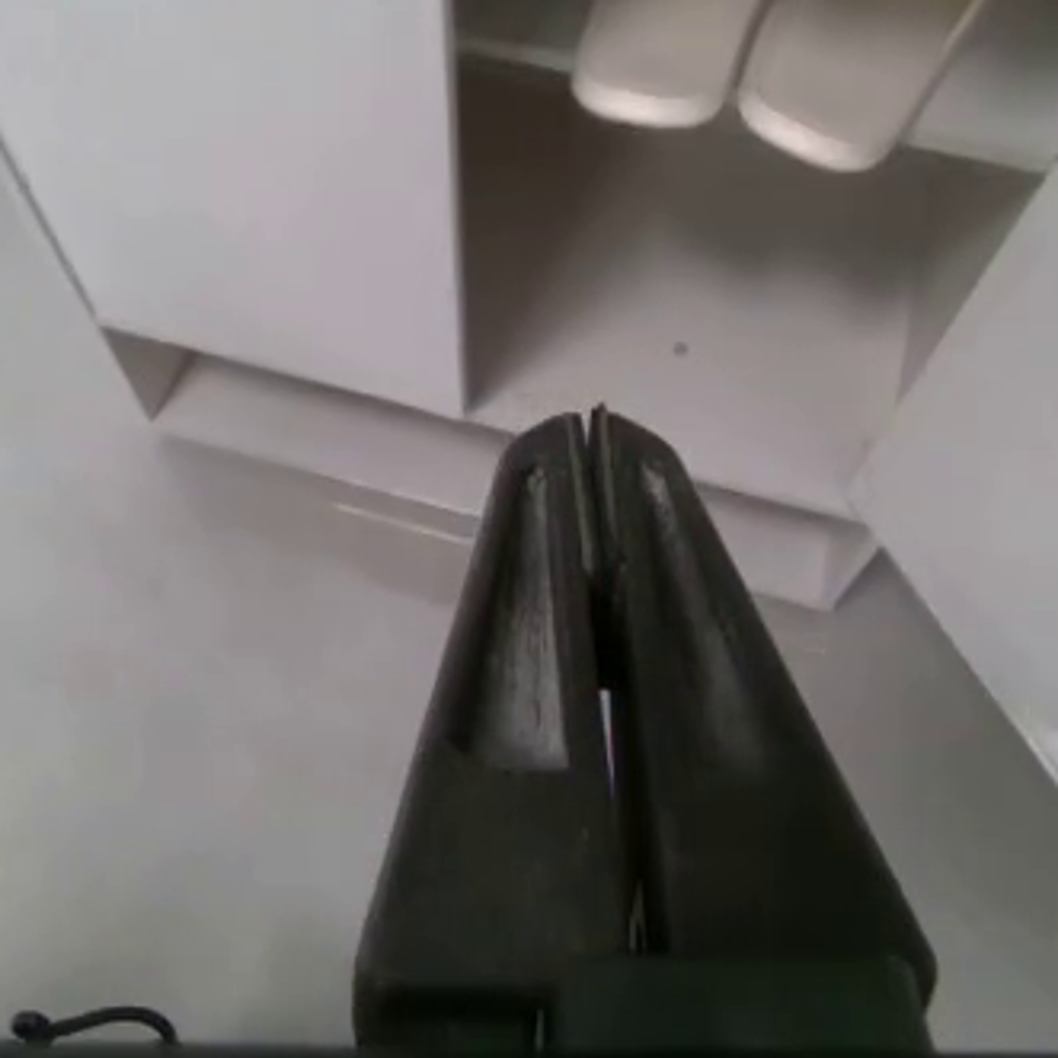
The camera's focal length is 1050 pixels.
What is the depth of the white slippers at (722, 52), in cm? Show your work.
Actual size ≈ 18.9 cm
Endpoints: (580, 52), (954, 52)
Size in the image = 954 - 580 = 374 px
Distance = focal length · actual size / size in the image = 1050 · 18.9 / 374 = 53.1 cm
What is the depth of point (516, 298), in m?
0.76
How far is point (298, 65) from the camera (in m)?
0.48
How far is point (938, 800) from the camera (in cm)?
78.1
